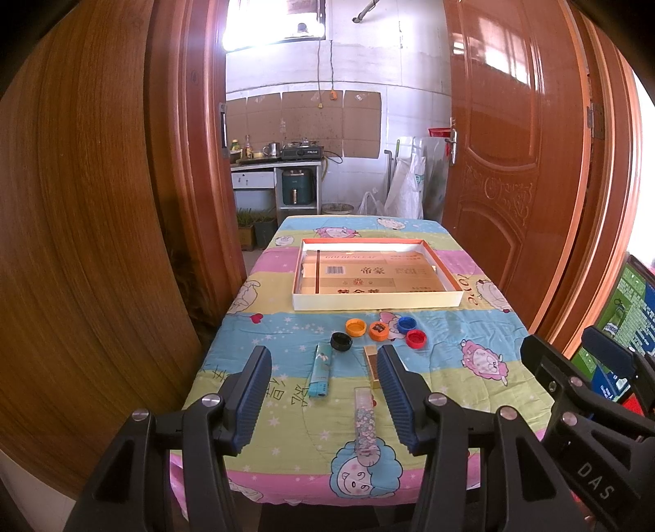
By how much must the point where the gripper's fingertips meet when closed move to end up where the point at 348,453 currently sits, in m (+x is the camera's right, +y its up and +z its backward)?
(0.024, -0.138, -0.087)

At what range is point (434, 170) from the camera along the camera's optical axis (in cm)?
165.3

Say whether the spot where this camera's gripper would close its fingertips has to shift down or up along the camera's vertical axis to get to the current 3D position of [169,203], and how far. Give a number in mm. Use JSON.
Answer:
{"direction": "up", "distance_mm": 153}

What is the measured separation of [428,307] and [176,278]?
0.409 m

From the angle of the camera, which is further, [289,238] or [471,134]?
[471,134]

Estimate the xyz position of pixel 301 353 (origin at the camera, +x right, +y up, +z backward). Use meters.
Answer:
(-0.032, -0.093, -0.337)

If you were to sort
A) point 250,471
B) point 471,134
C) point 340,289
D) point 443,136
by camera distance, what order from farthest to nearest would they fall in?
point 443,136
point 471,134
point 340,289
point 250,471

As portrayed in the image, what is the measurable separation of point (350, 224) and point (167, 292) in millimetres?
603

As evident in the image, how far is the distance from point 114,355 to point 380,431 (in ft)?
0.957

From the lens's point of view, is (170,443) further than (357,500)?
No

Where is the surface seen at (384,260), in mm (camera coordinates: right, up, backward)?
(131, 58, -547)

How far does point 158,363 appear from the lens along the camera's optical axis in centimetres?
24.6

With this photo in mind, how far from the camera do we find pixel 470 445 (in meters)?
0.061

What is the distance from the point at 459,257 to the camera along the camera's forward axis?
0.591 metres

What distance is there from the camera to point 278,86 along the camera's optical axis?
5.694ft

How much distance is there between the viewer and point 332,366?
32.0 cm

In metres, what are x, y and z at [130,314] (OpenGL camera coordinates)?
(-0.204, -0.029, -0.204)

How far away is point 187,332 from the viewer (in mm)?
314

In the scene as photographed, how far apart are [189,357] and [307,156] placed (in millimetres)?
1700

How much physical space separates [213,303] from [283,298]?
0.123 metres

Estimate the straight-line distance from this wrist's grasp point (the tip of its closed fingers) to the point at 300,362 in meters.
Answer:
0.206

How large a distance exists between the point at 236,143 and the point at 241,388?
8.216 ft

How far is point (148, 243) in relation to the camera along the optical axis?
227 millimetres

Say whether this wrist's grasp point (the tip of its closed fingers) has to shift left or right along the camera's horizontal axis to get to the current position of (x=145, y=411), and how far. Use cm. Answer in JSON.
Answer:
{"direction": "left", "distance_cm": 6.3}

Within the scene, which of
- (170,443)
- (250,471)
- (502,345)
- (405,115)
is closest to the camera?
(170,443)

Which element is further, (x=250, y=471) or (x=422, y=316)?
(x=422, y=316)

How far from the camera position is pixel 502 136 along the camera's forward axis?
61.4 centimetres
